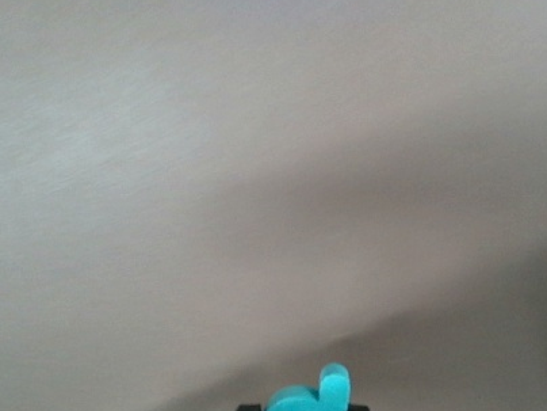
[request] Does the gap between the lens and the point at (488, 381) exceed 5.5 inches? (Y/N)
[reply] Y
[request] what depth is the point at (471, 76) at
I need it in inches. Answer in a sentence.
[reply] Judging by eye, the point at (471, 76) is 7.6 inches from the camera.
[request] What is the direct line distance between the point at (471, 76) and the point at (454, 354), in inches? Answer in a sentence.
[reply] The vector from the point at (471, 76) to the point at (454, 354) has a length of 4.3 inches.
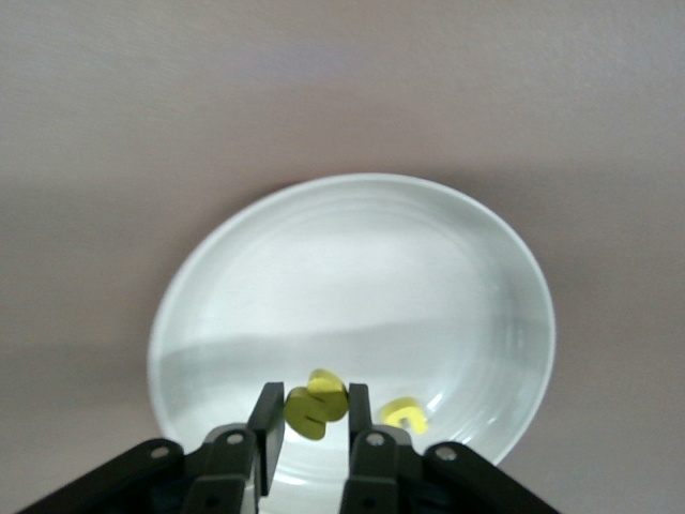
[request] Does the gap between the lens and the point at (206, 283) exceed 13 inches? (Y/N)
[reply] N
[request] what depth is the point at (223, 76) at
I need it in inches. Answer in a sentence.
[reply] Judging by eye, the point at (223, 76) is 7.1 inches from the camera.
[request] What is the direct line distance between the point at (206, 283) and the point at (111, 103), in inches? Answer in a sentence.
[reply] The vector from the point at (206, 283) to the point at (111, 103) has a length of 3.4 inches.
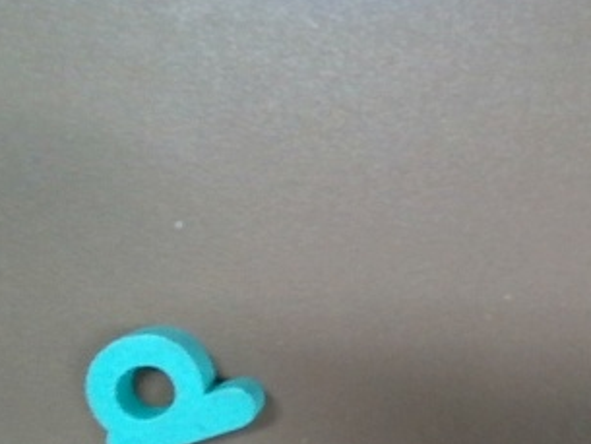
[request] Does the gap between the lens and the point at (14, 311) exceed 5 inches? (Y/N)
[reply] Y
[request] what depth is the point at (369, 119) at
I need it in inches. Answer in a sentence.
[reply] Judging by eye, the point at (369, 119) is 5.9 inches from the camera.
[request] What is the direct line distance between the point at (93, 400) and the point at (400, 297), in inches? Answer in a sentence.
[reply] The vector from the point at (93, 400) to the point at (400, 297) has a length of 2.5 inches.
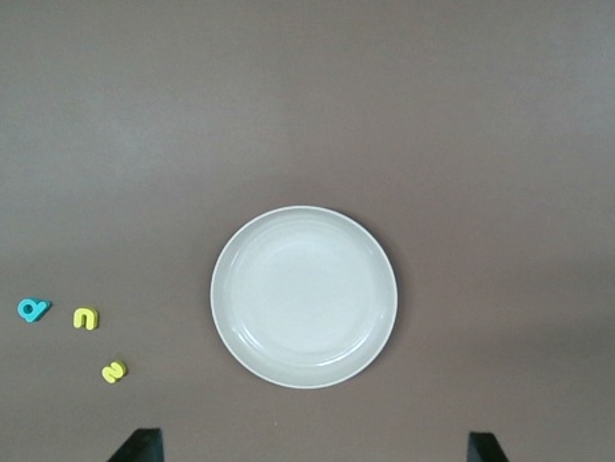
[request] Does the gap between the lens and the point at (282, 253) exceed 40 inches? (Y/N)
[reply] N
[request] what depth is the point at (482, 274) at
I need it in inches. Answer in a sentence.
[reply] Judging by eye, the point at (482, 274) is 21.4 inches from the camera.
[request] What is the direct line distance between the point at (578, 88) and the point at (482, 274), in inches? Answer in a sentence.
[reply] The vector from the point at (578, 88) to the point at (482, 274) has a length of 8.5 inches.
